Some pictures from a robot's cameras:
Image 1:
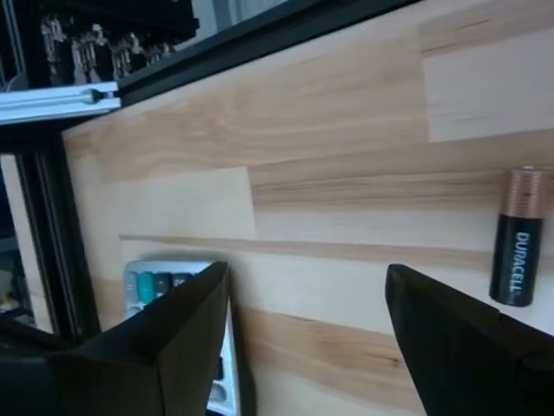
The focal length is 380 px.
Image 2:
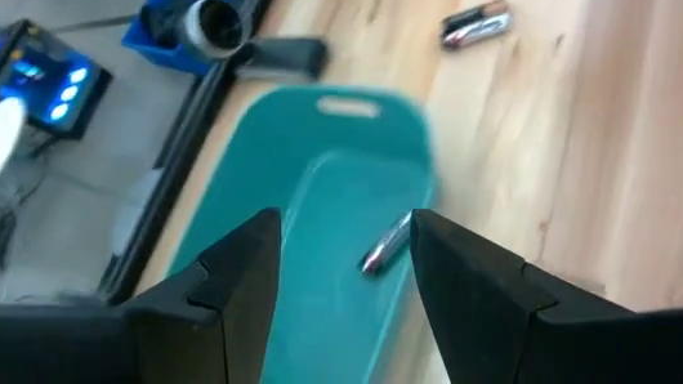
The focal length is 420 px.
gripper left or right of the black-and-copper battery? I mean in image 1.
Left.
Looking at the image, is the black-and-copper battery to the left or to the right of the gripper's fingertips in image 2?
Right.
